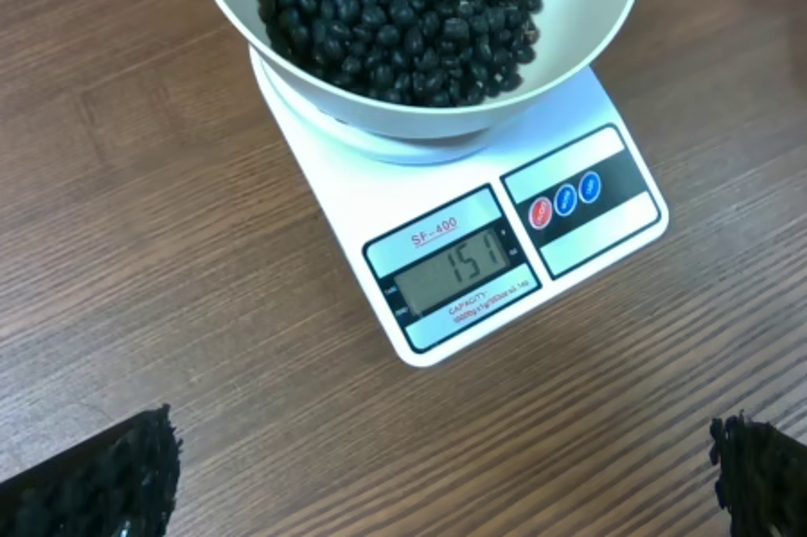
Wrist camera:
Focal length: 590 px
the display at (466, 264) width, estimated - 20mm
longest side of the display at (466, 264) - 50mm
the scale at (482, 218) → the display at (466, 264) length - 23mm
